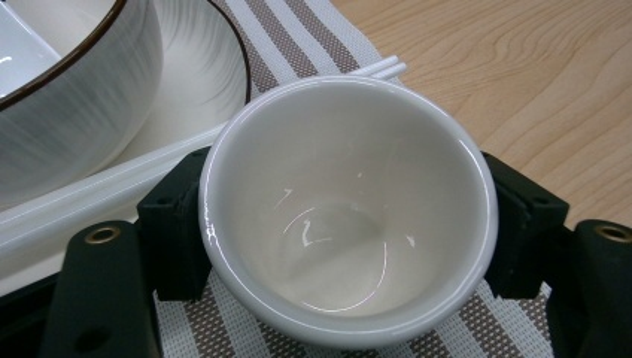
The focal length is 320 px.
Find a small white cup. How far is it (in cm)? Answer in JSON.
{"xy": [346, 202], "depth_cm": 12.0}
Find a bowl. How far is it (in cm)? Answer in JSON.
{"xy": [67, 90], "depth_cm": 8.2}
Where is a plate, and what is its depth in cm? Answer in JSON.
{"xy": [201, 73], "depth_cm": 16.3}
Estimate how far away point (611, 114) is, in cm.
16.7
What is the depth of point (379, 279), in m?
0.110
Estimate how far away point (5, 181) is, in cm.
8.7
